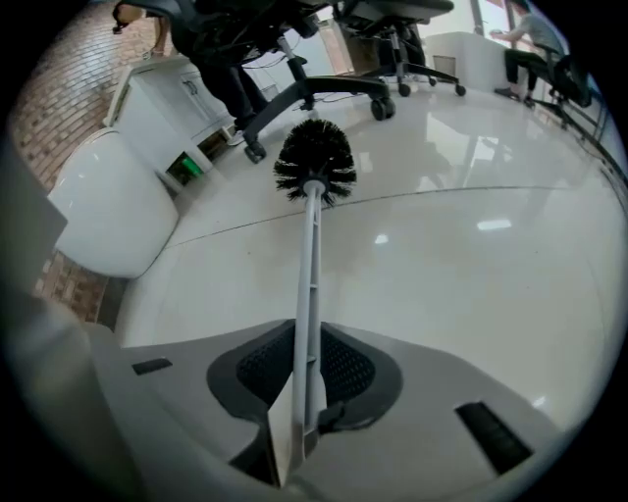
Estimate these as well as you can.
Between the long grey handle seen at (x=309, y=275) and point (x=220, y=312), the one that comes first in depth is the long grey handle seen at (x=309, y=275).
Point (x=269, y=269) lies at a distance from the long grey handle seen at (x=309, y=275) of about 84 millimeters.
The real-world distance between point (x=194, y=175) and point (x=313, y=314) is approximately 1109 millimeters.
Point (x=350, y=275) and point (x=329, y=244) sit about 42 millimeters from each other.
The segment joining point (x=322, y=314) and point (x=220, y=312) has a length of 135 millimeters.
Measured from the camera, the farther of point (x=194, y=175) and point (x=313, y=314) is point (x=194, y=175).
